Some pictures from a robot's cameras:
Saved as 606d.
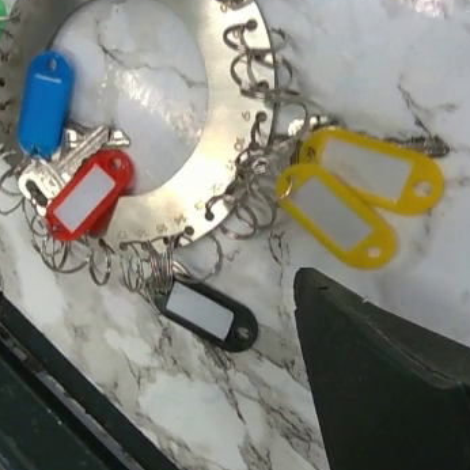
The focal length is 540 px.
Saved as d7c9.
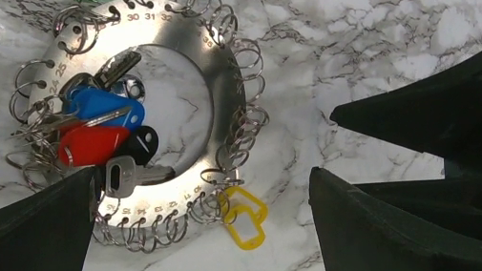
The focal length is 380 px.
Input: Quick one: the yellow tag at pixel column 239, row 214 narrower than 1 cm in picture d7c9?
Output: no
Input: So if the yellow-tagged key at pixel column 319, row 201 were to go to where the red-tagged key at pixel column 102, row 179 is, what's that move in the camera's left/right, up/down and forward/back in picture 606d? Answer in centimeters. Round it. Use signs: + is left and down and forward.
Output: 8, -1, 5
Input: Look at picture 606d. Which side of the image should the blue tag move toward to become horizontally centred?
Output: right
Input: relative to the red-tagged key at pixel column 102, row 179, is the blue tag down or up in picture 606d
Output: up
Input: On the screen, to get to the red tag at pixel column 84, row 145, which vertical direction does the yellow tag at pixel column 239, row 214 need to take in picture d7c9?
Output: up
